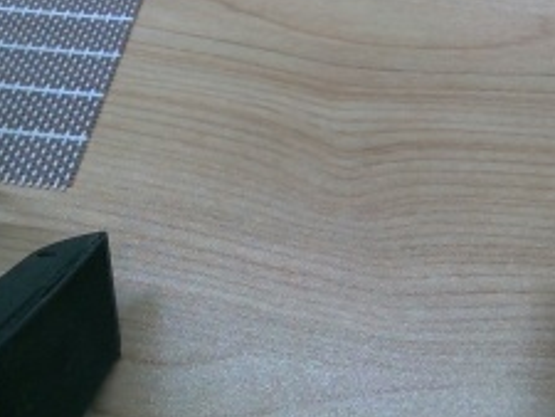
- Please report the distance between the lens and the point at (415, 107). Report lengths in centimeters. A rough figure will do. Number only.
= 12
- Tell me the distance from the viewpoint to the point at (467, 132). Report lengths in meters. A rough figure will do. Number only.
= 0.12
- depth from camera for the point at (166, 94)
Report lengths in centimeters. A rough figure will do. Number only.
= 13
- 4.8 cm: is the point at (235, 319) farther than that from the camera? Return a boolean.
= True
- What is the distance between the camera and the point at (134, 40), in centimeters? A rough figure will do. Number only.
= 14
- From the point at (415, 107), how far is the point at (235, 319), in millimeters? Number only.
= 64
